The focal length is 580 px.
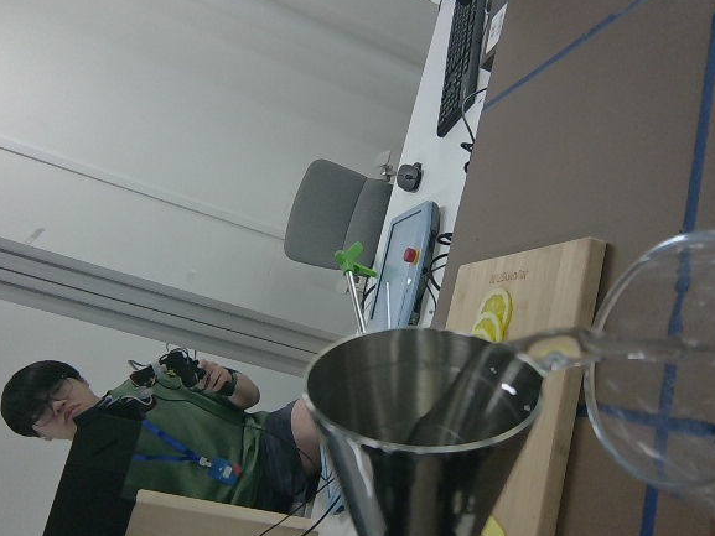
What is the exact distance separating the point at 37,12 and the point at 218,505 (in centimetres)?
236.4

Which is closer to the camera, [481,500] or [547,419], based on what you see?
[481,500]

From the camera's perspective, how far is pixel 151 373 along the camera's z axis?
1264 mm

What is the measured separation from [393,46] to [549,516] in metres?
2.503

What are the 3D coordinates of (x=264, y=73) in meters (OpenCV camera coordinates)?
(-0.451, -0.947, 2.809)

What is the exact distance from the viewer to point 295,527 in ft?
4.180

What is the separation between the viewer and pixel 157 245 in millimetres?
2558

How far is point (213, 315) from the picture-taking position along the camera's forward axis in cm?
66.1

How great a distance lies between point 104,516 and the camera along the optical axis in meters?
1.167

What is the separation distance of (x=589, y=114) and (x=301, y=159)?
232.9 cm

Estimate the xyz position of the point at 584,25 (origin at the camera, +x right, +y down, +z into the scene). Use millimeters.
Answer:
(246, -263, 616)

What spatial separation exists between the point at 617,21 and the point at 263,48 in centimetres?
251.4

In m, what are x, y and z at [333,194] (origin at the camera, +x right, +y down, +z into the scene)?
(-0.098, -0.306, 2.407)

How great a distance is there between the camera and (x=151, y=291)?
646mm

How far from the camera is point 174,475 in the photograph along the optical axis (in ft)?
5.085

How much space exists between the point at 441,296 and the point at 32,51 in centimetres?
253.8

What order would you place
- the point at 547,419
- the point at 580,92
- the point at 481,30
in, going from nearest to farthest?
the point at 547,419 < the point at 580,92 < the point at 481,30

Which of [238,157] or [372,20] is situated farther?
[238,157]

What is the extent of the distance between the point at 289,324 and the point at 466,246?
0.245 meters

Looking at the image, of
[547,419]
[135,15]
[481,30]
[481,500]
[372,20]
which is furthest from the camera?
[135,15]

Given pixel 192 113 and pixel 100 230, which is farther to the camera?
pixel 192 113

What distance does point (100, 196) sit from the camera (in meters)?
2.520

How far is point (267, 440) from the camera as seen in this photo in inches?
63.76
